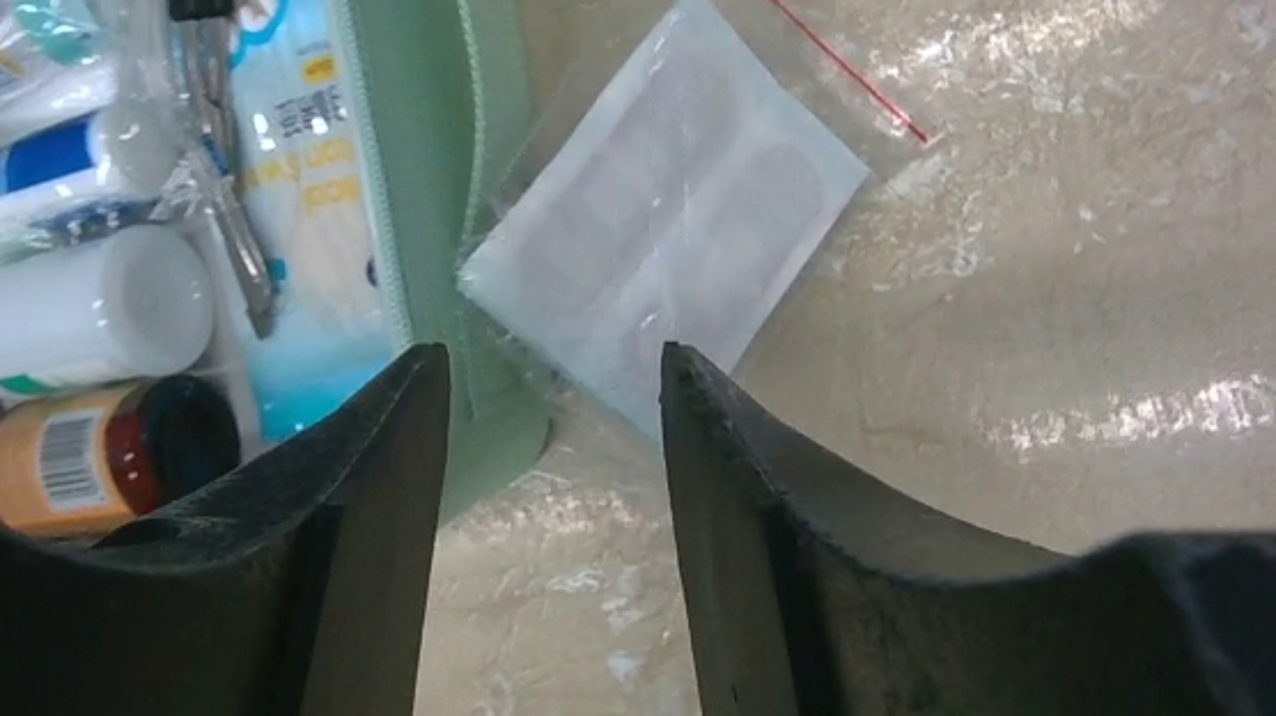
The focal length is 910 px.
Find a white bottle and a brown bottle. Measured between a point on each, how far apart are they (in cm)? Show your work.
White bottle: at (120, 306), depth: about 25.4 cm
Brown bottle: at (69, 467), depth: about 25.6 cm
Difference across the image: about 4.9 cm
Depth difference = 25.6 - 25.4 = 0.2 cm
Distance = sqrt(difference across the image^2 + depth difference^2) = sqrt(4.9^2 + 0.2^2) = 4.9 cm
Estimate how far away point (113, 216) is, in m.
0.262
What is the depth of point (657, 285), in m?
0.203
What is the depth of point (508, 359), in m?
0.229
